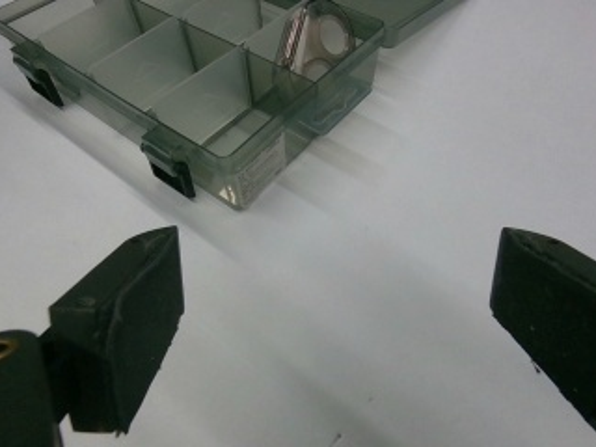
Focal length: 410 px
Between pixel (x=239, y=159) and pixel (x=419, y=174), the more distant from the lens is pixel (x=419, y=174).
Between pixel (x=338, y=114) and pixel (x=64, y=274), the more distant from the lens is pixel (x=338, y=114).
Between pixel (x=483, y=138) and pixel (x=168, y=166), the more distant from the lens is pixel (x=483, y=138).
In camera coordinates, pixel (x=86, y=360) has a depth of 6.2 cm.
